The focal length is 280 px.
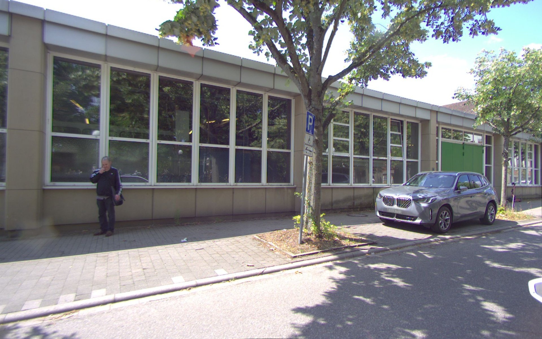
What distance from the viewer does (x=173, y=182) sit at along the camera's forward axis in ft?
26.4

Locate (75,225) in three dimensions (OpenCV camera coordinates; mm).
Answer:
(-4762, 1237, 6690)

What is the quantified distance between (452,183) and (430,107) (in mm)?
6718

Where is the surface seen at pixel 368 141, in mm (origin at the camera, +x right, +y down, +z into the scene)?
(4161, -1260, 12148)

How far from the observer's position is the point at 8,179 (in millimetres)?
5859

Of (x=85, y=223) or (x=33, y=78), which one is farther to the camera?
(x=85, y=223)

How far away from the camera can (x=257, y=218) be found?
8960 millimetres

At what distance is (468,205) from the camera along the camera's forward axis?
27.5 ft

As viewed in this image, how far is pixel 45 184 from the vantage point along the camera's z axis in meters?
6.58

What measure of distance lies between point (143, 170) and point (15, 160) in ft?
8.64

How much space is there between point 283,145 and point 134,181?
4976 millimetres

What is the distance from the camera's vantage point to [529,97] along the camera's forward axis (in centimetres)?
978

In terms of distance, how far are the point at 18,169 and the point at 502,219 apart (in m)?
14.0

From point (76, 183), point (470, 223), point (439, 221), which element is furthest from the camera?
point (470, 223)

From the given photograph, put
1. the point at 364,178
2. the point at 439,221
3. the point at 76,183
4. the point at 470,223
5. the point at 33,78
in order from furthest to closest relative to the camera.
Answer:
the point at 364,178
the point at 470,223
the point at 439,221
the point at 76,183
the point at 33,78

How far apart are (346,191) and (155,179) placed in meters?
7.17

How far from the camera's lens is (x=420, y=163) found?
13.8 m

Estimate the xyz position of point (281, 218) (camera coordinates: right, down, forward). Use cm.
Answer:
(28, 151, 923)

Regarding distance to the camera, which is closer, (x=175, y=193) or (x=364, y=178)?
(x=175, y=193)

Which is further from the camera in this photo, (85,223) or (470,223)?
(470,223)

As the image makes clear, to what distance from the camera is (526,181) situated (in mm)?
21379

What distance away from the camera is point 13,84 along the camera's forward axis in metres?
5.92

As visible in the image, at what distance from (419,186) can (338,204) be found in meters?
3.39
